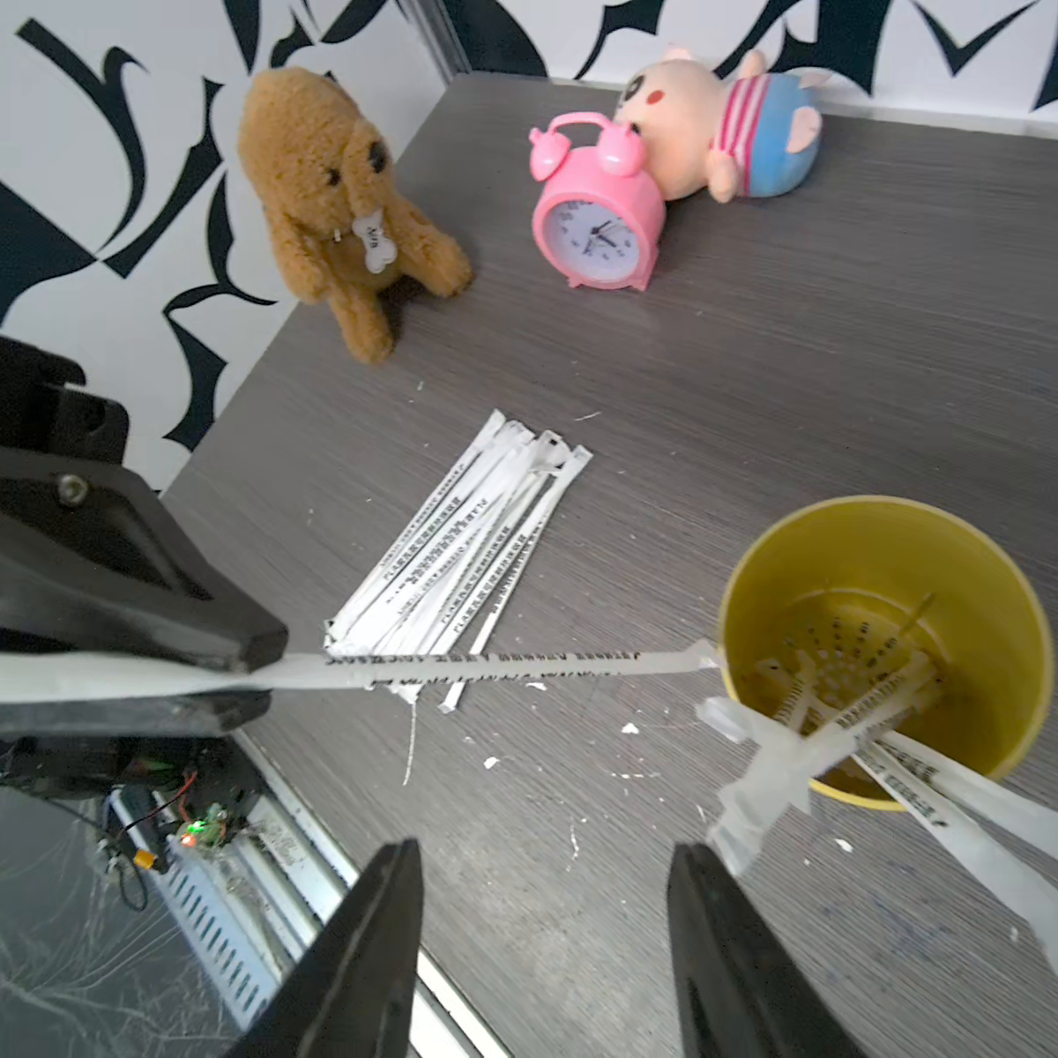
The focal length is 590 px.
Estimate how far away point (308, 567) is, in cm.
56.4
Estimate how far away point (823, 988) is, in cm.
32.1
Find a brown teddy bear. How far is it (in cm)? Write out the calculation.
Pixel: (347, 229)
Edges: (273, 250), (392, 166)
Span in the image = sqrt((392 - 273)^2 + (250 - 166)^2) = 146 px
Real span: about 11.8 cm
Distance from the camera = focal length * real span / span in the image = 590 * 11.8 / 146 = 47.7 cm
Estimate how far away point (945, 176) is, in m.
0.462
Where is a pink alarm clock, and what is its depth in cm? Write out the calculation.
Pixel: (599, 214)
Edges: (538, 204), (663, 199)
Span in the image = sqrt((663 - 538)^2 + (204 - 199)^2) = 125 px
Real span: about 9.9 cm
Distance from the camera = focal length * real span / span in the image = 590 * 9.9 / 125 = 46.7 cm
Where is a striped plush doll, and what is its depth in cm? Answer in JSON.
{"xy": [729, 137], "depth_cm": 46.2}
